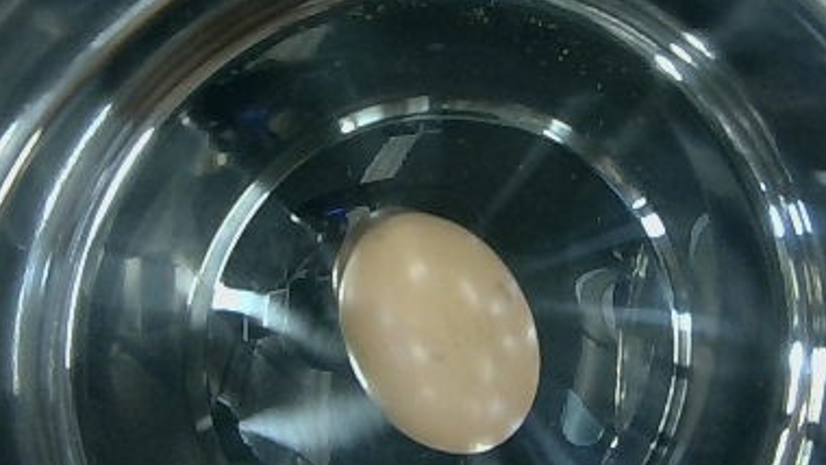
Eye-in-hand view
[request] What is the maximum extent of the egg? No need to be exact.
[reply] 6 centimeters
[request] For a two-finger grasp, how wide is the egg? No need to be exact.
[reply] 4 centimeters
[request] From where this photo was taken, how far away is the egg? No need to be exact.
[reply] 23 centimeters
